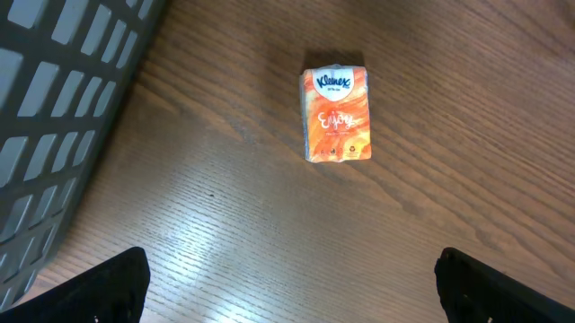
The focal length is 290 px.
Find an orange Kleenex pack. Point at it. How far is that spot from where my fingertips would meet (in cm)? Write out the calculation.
Where the fingertips would meet: at (286, 265), depth ~ 9.5 cm
Orange Kleenex pack: at (334, 84), depth ~ 22.9 cm
Forward = object depth - fingertip depth = 22.9 - 9.5 = 13.4 cm
Right of the fingertips ~ 3.6 cm
Down from the fingertips ~ -9.5 cm
Straight-line distance = sqrt(forward**2 + right**2 + down**2) = sqrt(13.4**2 + 3.6**2 + (-9.5)**2) = 16.8 cm
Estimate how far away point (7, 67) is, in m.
0.11
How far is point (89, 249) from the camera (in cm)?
25.3
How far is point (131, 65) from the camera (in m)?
0.22
